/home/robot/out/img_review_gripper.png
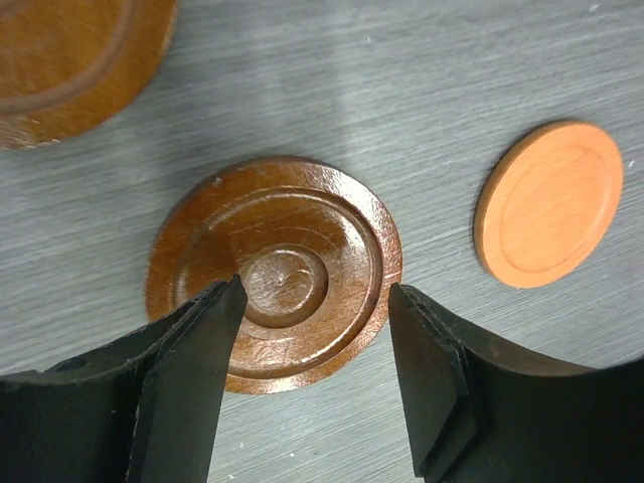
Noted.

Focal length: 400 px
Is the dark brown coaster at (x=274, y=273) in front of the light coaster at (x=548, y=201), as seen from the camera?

yep

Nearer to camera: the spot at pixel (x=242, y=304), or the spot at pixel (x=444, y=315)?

The spot at pixel (x=444, y=315) is nearer.

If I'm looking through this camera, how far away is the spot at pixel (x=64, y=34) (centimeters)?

The camera is 11.2 cm from the spot at pixel (x=64, y=34).

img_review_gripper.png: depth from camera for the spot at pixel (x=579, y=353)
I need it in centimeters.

The spot at pixel (x=579, y=353) sits about 27.2 cm away.

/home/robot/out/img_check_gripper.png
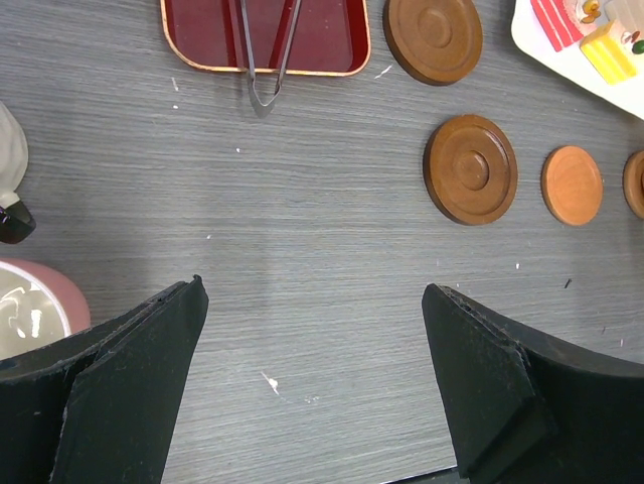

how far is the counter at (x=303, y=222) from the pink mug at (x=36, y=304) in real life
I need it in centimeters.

I'd say 19.2 cm.

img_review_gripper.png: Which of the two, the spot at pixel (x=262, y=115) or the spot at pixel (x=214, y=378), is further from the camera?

The more distant is the spot at pixel (x=262, y=115).

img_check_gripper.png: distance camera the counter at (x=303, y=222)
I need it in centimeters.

Roughly 33.0 cm from the viewpoint.

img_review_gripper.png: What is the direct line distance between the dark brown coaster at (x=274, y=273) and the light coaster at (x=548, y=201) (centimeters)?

~14.4 cm

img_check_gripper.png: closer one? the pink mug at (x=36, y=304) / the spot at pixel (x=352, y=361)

The pink mug at (x=36, y=304) is nearer.

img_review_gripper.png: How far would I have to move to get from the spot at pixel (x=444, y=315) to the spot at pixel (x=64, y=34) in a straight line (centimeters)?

They're about 13.3 cm apart.

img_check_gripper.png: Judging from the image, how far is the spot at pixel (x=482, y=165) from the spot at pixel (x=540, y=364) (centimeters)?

~35.6 cm

